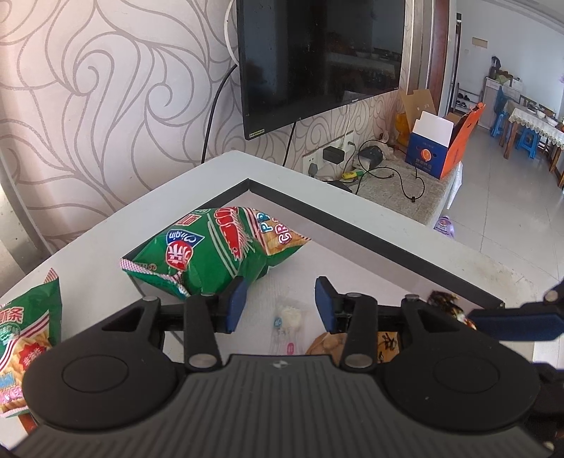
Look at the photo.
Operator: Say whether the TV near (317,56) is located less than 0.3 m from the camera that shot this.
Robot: no
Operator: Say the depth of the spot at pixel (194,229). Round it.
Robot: Around 0.18 m.
